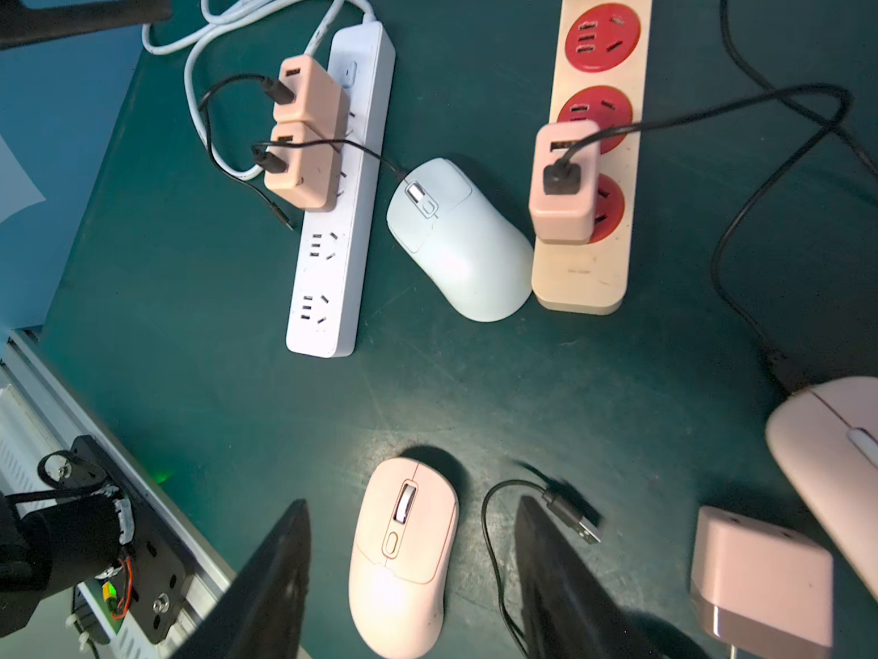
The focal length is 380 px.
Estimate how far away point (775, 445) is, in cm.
17.0
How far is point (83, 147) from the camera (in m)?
0.454
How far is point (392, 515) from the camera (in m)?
0.220
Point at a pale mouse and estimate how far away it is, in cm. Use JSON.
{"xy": [406, 527], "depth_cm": 21.5}
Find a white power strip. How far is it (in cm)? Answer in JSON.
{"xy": [323, 322], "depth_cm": 26.5}
